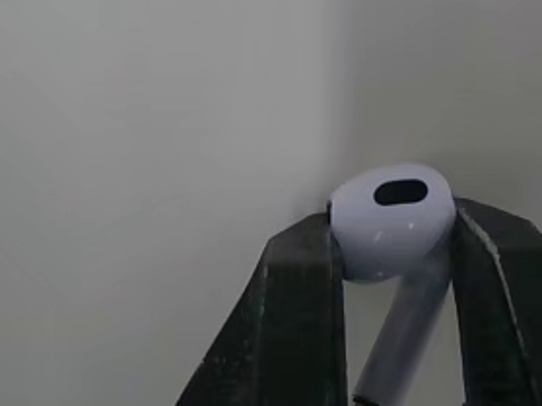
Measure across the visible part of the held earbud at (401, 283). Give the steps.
Real span ~ 2.8 cm
Edge pixels: (387, 167), (413, 375)
Span in the image = sqrt((413 - 387)**2 + (375 - 167)**2) = 210 px
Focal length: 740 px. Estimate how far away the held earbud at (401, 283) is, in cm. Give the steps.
Depth = focal length * real span / span in the image = 740 * 2.8 / 210 = 9.9 cm
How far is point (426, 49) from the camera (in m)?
0.10
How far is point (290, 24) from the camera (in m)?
0.10
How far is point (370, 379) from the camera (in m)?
0.10
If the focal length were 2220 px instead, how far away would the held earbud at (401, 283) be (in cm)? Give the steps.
Depth = focal length * real span / span in the image = 2220 * 2.8 / 210 = 29.6 cm
